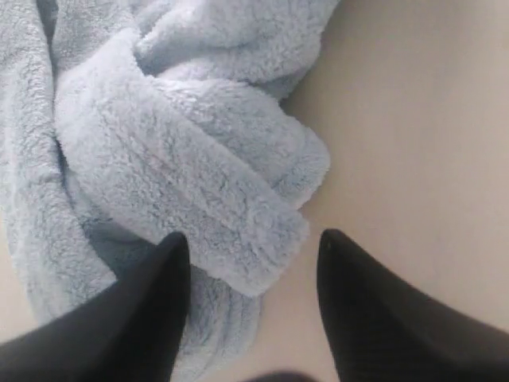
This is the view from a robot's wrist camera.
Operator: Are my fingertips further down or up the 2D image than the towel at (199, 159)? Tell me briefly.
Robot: The fingertips are further down in the 2D image.
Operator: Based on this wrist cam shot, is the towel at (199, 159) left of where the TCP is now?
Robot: yes
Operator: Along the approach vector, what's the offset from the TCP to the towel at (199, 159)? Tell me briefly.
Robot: The towel at (199, 159): 3.8 cm.
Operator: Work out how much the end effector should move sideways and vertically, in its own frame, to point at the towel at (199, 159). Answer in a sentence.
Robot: It's 2.2 cm to the left and 2.5 cm up in the gripper's frame.
